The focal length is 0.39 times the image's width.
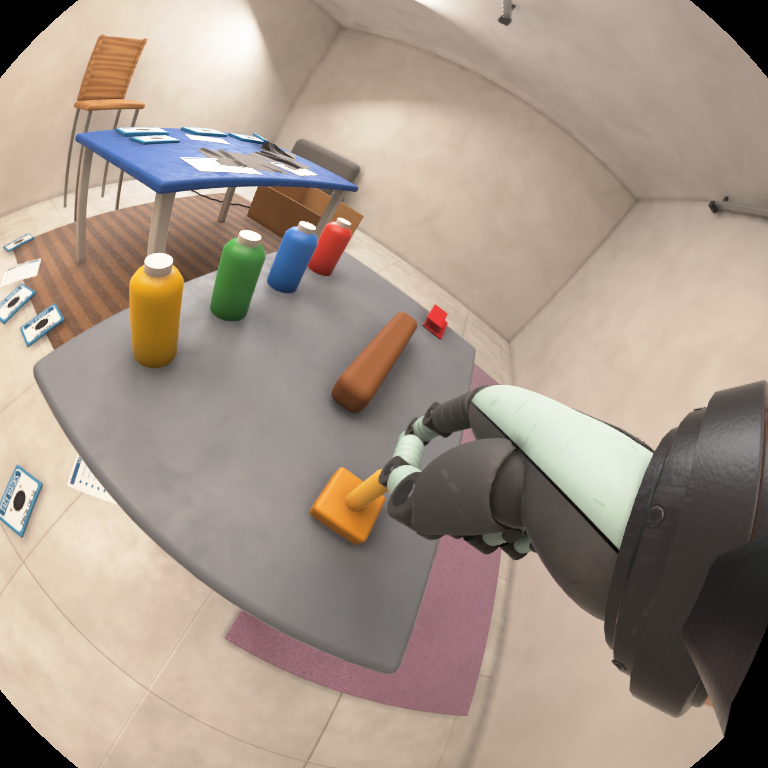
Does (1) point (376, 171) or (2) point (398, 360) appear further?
(1) point (376, 171)

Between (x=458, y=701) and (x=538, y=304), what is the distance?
3.540 meters

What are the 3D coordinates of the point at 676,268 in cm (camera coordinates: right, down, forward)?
(190.8, -75.3, 114.3)

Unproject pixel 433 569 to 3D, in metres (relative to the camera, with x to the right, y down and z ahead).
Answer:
(0.197, 0.739, 1.009)

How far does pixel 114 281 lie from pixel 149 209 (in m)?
1.014

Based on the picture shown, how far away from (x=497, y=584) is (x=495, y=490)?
147.1cm

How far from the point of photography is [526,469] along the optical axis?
0.211 feet

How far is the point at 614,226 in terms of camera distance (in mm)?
2212

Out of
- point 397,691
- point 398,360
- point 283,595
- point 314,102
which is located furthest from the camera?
point 314,102

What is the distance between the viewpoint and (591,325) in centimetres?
189.7

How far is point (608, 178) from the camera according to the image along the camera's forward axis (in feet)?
6.419

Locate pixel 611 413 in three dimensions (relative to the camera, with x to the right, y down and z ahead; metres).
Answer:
(1.219, 0.158, 1.255)

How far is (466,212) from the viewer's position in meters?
2.771

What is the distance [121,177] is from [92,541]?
7.341 feet

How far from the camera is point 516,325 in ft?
10.673

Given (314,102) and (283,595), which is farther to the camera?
(314,102)

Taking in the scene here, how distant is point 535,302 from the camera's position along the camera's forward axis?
3.028 meters

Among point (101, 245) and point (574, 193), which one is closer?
point (101, 245)

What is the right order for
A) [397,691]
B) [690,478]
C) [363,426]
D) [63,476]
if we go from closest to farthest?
[690,478] → [363,426] → [63,476] → [397,691]

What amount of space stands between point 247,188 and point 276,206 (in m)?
1.174

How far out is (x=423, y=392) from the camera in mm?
408

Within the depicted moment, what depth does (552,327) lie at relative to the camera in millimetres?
2539

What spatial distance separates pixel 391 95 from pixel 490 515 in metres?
3.919
